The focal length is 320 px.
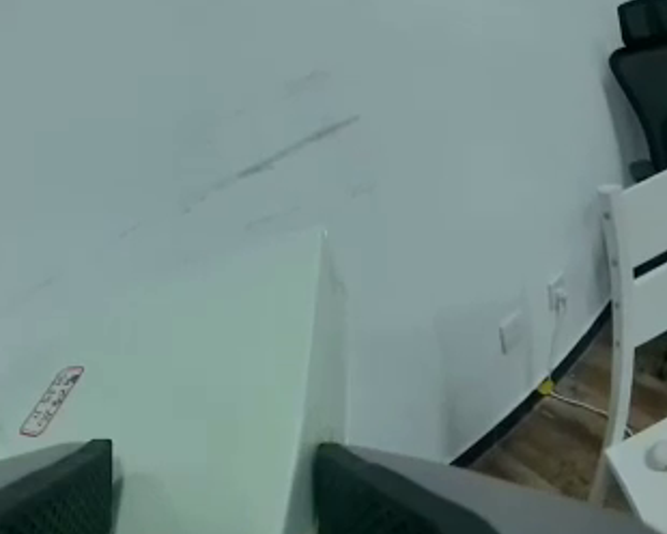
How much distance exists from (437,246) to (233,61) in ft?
1.987

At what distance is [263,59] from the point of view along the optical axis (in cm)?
58.6

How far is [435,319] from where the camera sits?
843 mm

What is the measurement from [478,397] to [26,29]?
1442 mm

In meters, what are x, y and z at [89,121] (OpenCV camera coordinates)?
(-0.418, -0.280, 0.450)

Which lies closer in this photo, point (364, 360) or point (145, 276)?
point (145, 276)

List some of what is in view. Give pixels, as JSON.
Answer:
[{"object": "folder", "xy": [207, 464]}]

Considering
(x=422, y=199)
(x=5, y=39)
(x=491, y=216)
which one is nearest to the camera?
(x=5, y=39)

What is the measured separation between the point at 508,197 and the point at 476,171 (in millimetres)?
146

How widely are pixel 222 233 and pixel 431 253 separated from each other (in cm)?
49.1

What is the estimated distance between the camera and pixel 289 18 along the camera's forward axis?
1.969 feet

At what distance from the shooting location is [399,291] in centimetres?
78.1

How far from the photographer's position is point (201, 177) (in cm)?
55.7

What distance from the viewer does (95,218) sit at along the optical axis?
0.476m

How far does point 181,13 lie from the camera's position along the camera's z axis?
1.649 feet

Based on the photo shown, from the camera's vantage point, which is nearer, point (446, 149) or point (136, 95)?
point (136, 95)

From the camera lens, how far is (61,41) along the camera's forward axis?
0.402m

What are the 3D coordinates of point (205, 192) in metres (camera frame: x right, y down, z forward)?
(-0.229, -0.142, 0.564)
